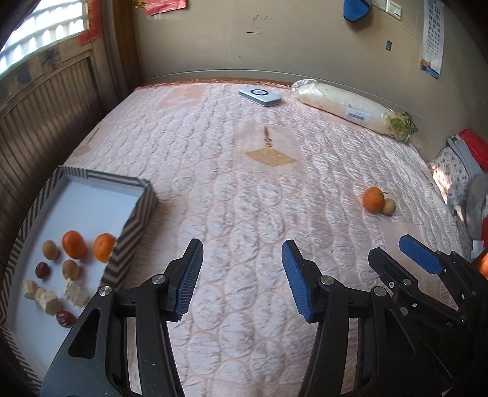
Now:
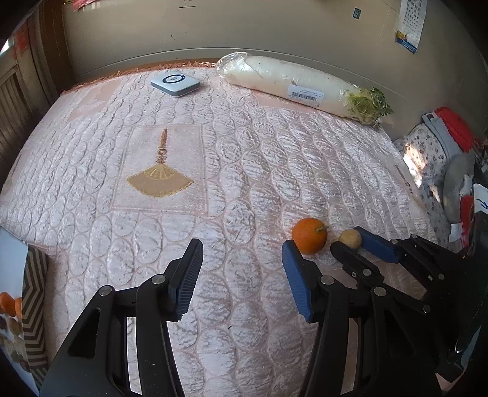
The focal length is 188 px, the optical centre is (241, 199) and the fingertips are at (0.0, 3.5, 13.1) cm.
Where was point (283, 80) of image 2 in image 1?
[343, 103]
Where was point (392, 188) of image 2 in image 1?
[419, 183]
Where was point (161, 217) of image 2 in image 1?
[278, 178]
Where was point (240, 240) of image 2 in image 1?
[332, 197]
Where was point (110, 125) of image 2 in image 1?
[213, 117]
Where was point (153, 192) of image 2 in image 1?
[269, 163]
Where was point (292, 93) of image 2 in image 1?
[348, 114]
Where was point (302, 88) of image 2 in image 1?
[355, 110]
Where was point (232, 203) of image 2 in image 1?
[324, 175]
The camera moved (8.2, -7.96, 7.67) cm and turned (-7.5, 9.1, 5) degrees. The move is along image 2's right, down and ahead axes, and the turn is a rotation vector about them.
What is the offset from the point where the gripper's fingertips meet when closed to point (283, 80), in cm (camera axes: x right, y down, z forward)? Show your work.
In image 1: (343, 103)
Lens distortion: too large to triangulate
Estimated depth: about 25.1 cm
Right of the camera: about 6.7 cm
Down from the camera: about -19.0 cm
From the fingertips = (right, down, depth) - fingertips = (6.7, -19.0, 25.1) - (0.0, 3.5, 13.1) = (6.7, -22.5, 12.0) cm
Between the fingers? no
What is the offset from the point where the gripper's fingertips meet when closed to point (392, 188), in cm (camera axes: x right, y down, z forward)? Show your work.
In image 1: (419, 183)
Lens distortion: too large to triangulate
Estimated depth: about 21.2 cm
Right of the camera: about 22.3 cm
Down from the camera: about -1.6 cm
From the fingertips = (right, down, depth) - fingertips = (22.3, -1.6, 21.2) - (0.0, 3.5, 13.1) = (22.3, -5.1, 8.1) cm
Between the fingers? no
